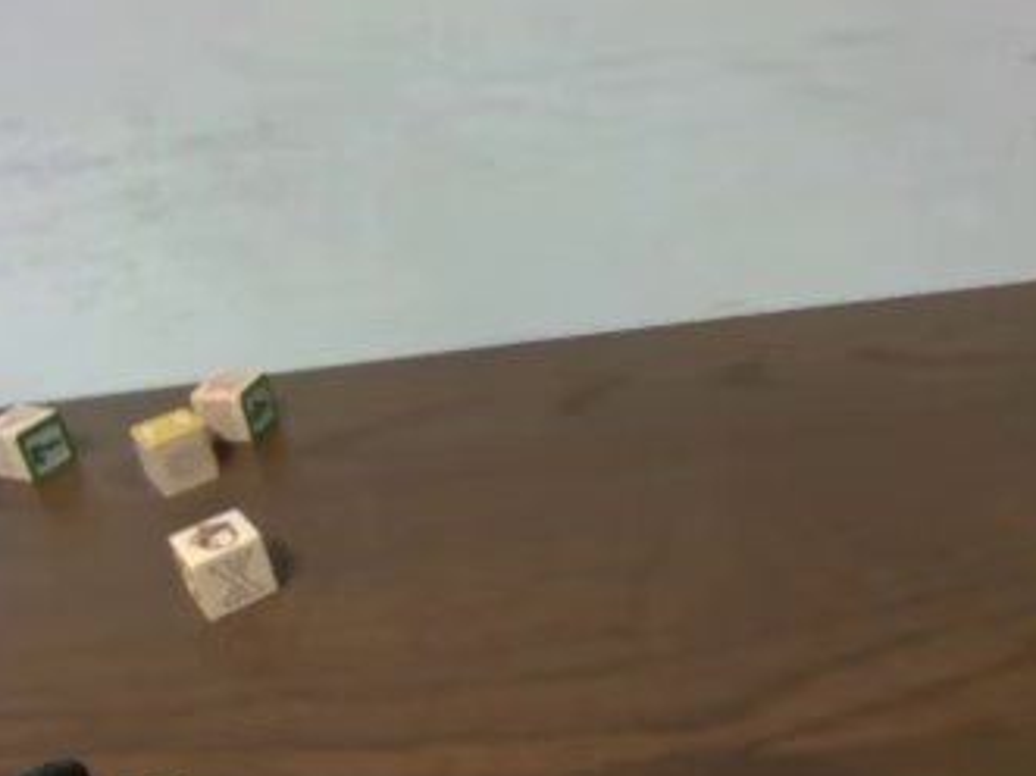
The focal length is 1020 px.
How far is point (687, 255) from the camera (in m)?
0.593
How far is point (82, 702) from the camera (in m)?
0.379
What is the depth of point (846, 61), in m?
0.544
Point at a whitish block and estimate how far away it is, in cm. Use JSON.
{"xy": [223, 552], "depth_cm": 40.5}
